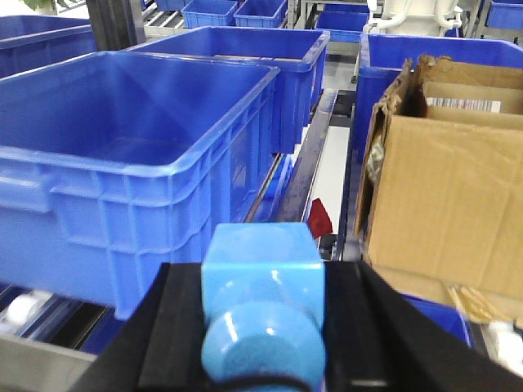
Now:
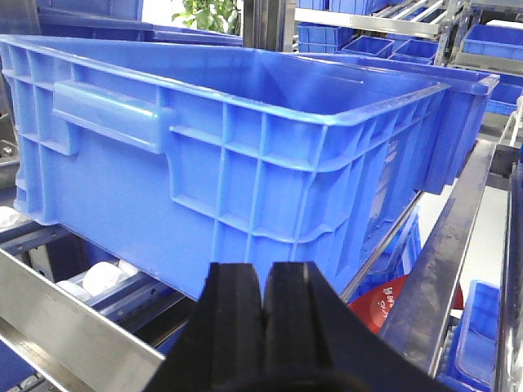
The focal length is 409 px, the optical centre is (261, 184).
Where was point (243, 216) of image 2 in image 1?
[128, 242]
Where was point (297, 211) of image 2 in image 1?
[166, 230]
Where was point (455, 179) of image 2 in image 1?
[302, 137]
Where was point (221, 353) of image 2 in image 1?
on the gripper
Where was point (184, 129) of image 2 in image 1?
[62, 188]
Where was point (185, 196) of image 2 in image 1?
[78, 236]
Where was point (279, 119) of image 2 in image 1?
[136, 177]
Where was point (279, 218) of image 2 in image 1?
[155, 238]
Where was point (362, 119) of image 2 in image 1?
[196, 159]
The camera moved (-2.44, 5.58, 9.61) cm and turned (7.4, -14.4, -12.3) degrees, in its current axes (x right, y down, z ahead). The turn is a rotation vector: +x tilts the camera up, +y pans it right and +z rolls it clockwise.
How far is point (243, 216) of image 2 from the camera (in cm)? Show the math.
Match in image 1: (128, 242)
Lens distortion: small
With the camera's turn undone = (128, 242) rotated by (-7.4, 14.4, 12.3) degrees = (218, 274)
Shift in y = 274 - 216 = 58 px
Pixels from centre = 274 - 184 = 90 px
Depth = (focal length · move down - pixels from centre · move ahead) / shift = (409 · 5.58 - 90 · 9.61) / 58 = (2282.22 - 864.9) / 58 = 1417.32 / 58 = 24.4 cm
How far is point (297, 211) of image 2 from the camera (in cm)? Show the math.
Match in image 1: (166, 230)
Lens distortion: small
With the camera's turn undone = (166, 230) rotated by (-7.4, 14.4, 12.3) degrees = (256, 272)
Shift in y = 272 - 211 = 61 px
Pixels from centre = 272 - 184 = 88 px
Depth = (focal length · move down - pixels from centre · move ahead) / shift = (409 · 5.58 - 88 · 9.61) / 61 = (2282.22 - 845.68) / 61 = 1436.54 / 61 = 23.5 cm
